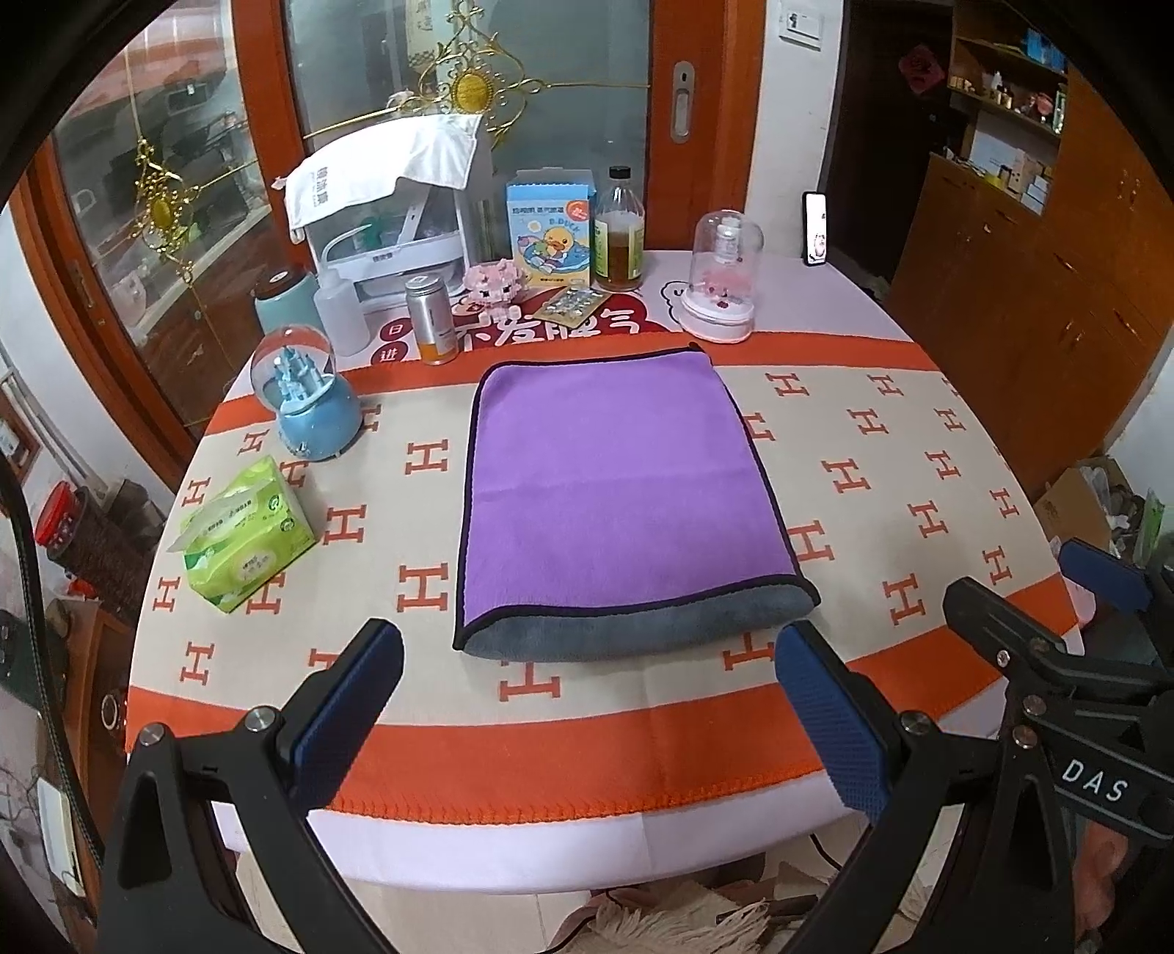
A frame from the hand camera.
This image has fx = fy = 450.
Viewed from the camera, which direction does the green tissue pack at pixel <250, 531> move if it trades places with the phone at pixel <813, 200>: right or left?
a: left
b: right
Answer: b: right
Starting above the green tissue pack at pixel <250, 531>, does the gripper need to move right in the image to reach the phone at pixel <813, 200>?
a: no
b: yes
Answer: b: yes
